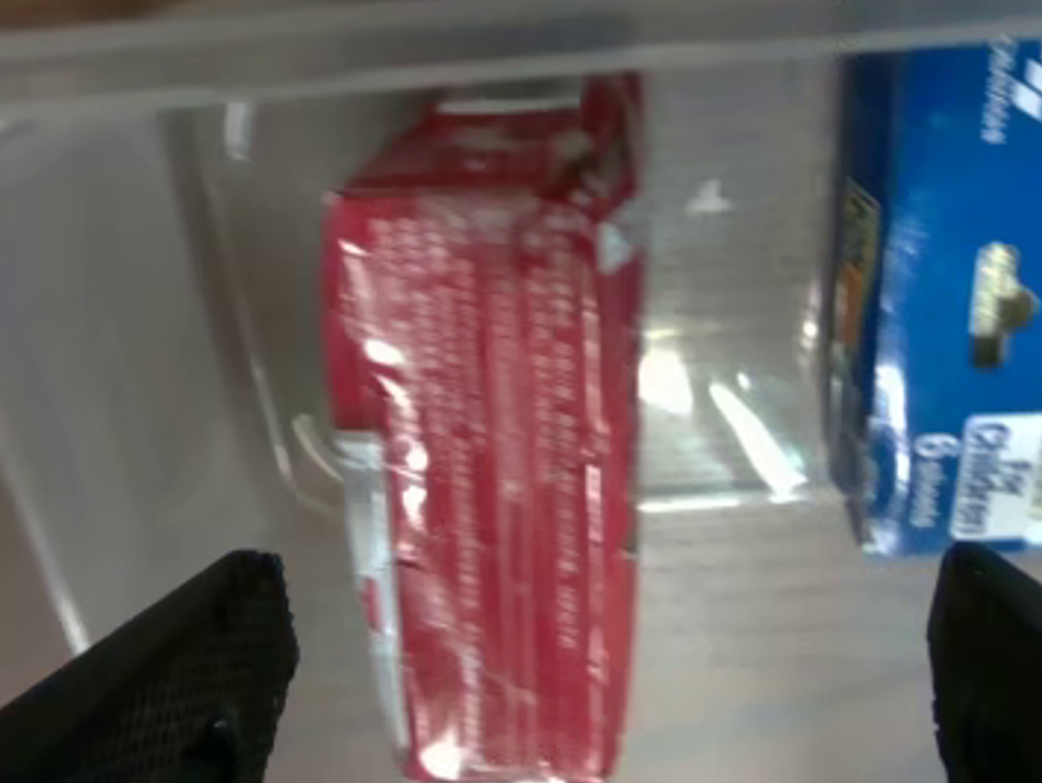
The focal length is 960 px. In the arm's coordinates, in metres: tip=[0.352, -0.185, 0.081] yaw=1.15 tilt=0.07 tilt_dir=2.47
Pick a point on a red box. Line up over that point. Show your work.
Red box: pixel (440, 334)
Going straight down, the gripper lands at: (574, 253)
Gap right in the image ≈ -0.016 m
Gap up in the image ≈ 0.015 m, after correcting for the viewing angle (in raw pixels, the point is below the landing spot)
Image right, in the arm's axes = (cos(yaw), sin(yaw)) = (cos(1.15), sin(1.15)) = (0.408, 0.913)
Image up, in the arm's axes = (-sin(yaw), cos(yaw)) = (-0.913, 0.408)
Move = gap right · image right + gap up · image up = -0.016 · (0.408, 0.913) + 0.015 · (-0.913, 0.408) = (-0.020, -0.008) m
Goal = tip + move = (0.352, -0.185) + (-0.020, -0.008) = (0.332, -0.193) m
Distance to move = √((-0.020)² + (-0.008)²) = 0.022 m
Lined up before moving (within 0.02 m)? 0.022 ≥ 0.02, so no
